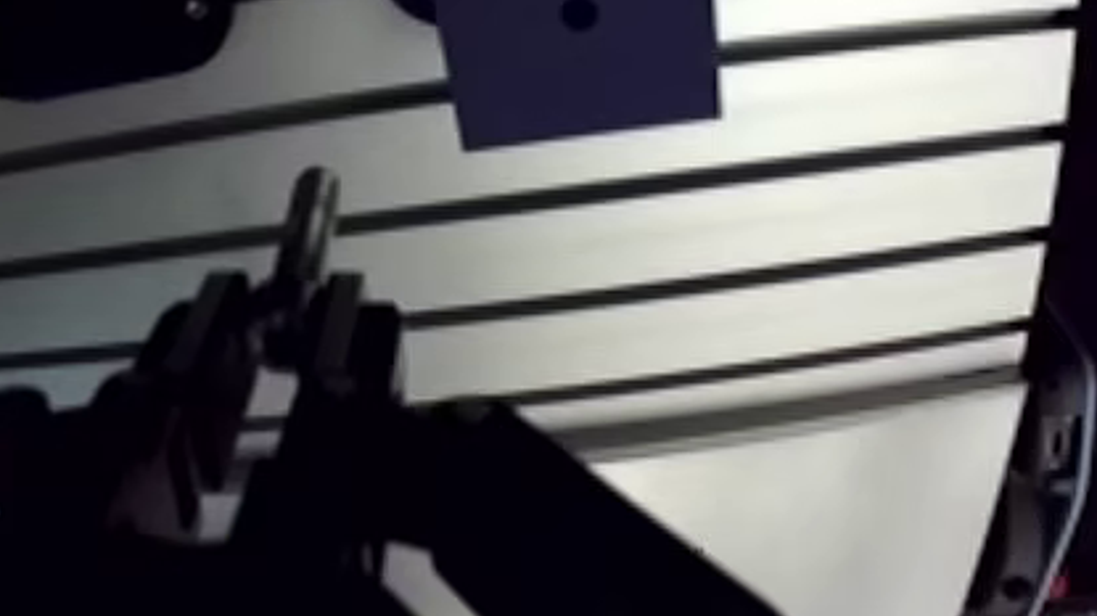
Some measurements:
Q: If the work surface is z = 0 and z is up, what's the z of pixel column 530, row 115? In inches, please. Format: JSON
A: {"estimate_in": 2.8}
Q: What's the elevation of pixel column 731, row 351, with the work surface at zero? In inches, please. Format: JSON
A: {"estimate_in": 0.0}
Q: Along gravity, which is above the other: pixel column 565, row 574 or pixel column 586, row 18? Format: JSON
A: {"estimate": "pixel column 565, row 574"}
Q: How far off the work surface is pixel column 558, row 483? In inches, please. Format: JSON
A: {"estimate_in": 9.5}
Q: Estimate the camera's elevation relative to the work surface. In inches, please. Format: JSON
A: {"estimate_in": 12.7}
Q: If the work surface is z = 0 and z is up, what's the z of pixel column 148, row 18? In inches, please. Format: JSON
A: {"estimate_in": 0.6}
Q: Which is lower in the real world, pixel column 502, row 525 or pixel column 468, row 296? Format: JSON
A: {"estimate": "pixel column 468, row 296"}
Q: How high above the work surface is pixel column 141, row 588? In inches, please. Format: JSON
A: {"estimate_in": 10.5}
